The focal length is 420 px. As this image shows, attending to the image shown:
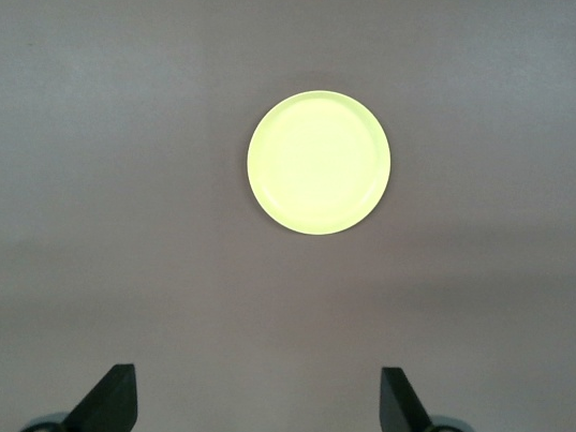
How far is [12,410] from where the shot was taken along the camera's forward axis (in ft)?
2.048

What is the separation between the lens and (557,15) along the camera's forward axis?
51.5cm

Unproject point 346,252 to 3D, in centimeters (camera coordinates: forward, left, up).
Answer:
(57.2, -8.1, -5.1)

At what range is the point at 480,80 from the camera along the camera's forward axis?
530mm

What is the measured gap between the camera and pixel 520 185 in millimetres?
551

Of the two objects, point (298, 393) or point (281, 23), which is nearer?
point (281, 23)

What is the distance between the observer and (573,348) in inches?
23.25

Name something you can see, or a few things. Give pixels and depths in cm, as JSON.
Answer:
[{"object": "yellow plate", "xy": [319, 163], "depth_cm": 54.6}]

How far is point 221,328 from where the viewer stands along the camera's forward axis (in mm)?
595

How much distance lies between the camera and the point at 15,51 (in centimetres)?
53.5

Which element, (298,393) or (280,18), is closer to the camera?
(280,18)

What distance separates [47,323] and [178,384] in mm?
210

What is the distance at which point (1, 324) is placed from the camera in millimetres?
600

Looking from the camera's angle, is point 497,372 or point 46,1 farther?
point 497,372

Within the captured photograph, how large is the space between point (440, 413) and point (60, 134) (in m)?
0.672

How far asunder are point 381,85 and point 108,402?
497 mm

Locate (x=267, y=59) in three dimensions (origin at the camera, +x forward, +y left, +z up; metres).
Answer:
(0.531, 0.026, 0.199)

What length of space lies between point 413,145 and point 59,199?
0.483m
